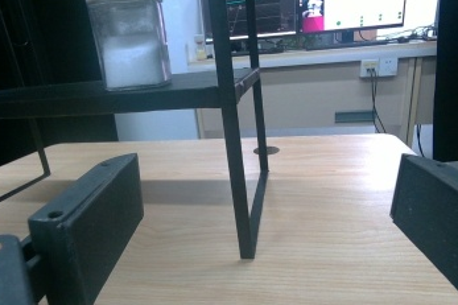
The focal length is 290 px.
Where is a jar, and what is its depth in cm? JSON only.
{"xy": [123, 8], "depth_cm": 21.8}
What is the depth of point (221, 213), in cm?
34.8
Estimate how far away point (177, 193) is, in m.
0.414
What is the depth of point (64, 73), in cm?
158.5
